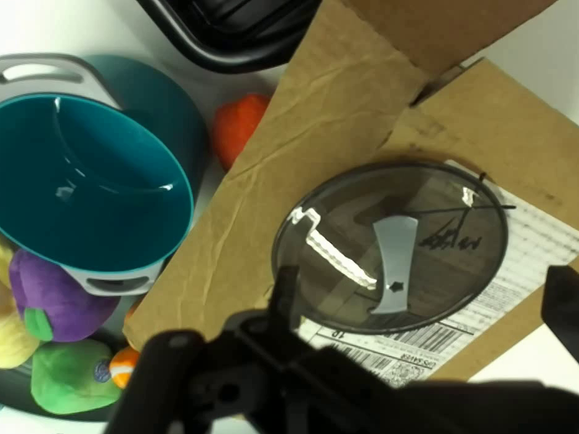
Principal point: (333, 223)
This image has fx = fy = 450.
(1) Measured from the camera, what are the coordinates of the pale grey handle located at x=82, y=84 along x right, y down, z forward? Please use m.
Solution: [-0.115, -0.065, 0.209]
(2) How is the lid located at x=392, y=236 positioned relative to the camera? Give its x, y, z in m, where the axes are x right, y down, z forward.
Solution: [0.028, 0.006, 0.209]
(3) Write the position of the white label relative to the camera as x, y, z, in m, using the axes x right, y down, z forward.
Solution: [0.043, 0.080, 0.274]
